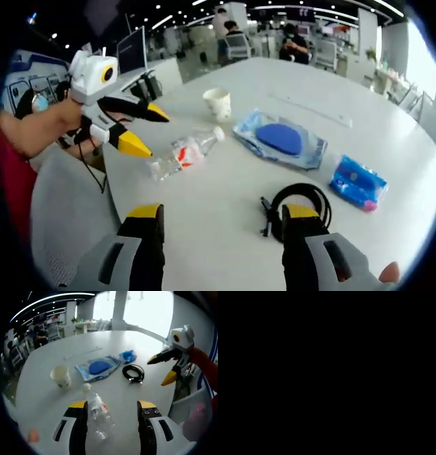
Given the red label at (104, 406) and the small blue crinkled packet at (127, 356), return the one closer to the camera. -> red label
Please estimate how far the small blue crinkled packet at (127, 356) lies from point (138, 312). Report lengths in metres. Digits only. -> 2.47
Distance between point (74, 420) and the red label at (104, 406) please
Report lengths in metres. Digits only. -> 0.12
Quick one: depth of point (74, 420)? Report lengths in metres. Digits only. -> 0.06
